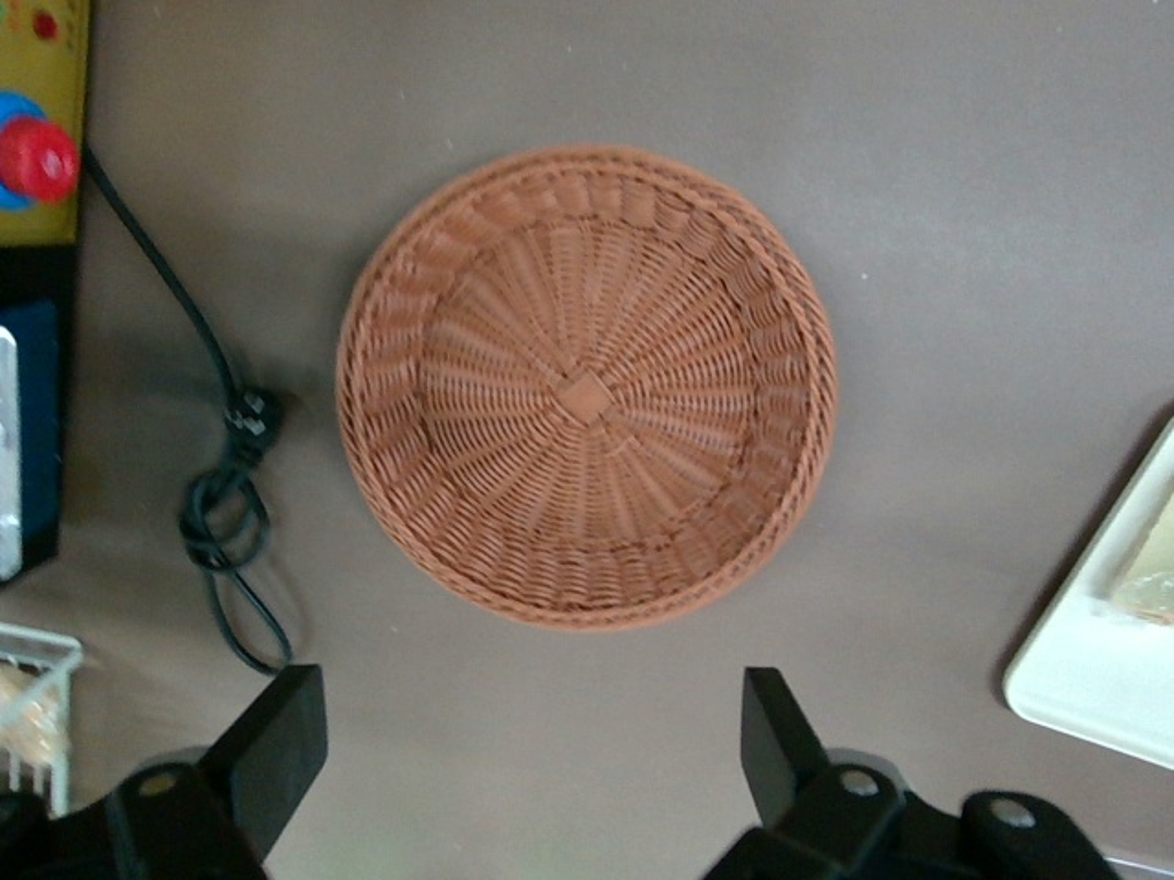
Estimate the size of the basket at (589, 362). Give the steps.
True size ≈ 29.1 cm
Opposite edges: (338, 387), (835, 387)
Size in pixels = 835 - 338 = 497 px
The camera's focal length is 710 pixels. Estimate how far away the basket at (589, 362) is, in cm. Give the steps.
Depth = focal length × true size / size in pixels = 710 × 29.1 / 497 = 41.6 cm
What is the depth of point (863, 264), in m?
0.442
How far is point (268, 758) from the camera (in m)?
0.122
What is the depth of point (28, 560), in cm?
46.3
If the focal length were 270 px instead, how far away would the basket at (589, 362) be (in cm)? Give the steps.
Depth = focal length × true size / size in pixels = 270 × 29.1 / 497 = 15.8 cm
